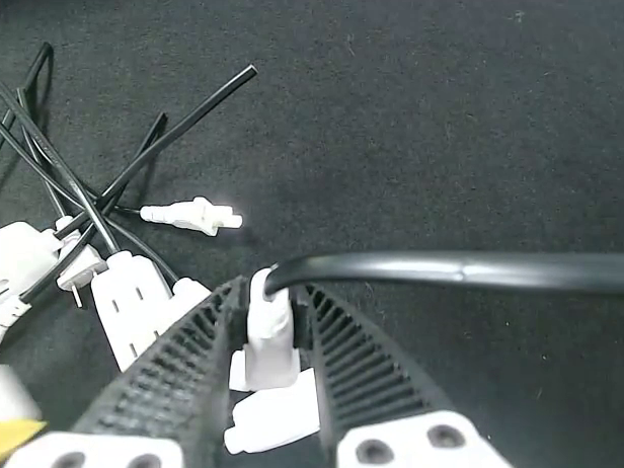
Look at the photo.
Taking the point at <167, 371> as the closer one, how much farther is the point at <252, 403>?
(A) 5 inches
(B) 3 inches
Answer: (B) 3 inches
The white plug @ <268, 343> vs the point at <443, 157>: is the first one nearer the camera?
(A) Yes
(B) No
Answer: (A) Yes
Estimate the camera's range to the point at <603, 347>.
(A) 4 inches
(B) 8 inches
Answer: (B) 8 inches
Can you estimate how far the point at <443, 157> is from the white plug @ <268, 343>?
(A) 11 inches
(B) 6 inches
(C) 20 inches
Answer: (B) 6 inches
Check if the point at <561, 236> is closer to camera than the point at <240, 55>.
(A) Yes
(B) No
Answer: (A) Yes
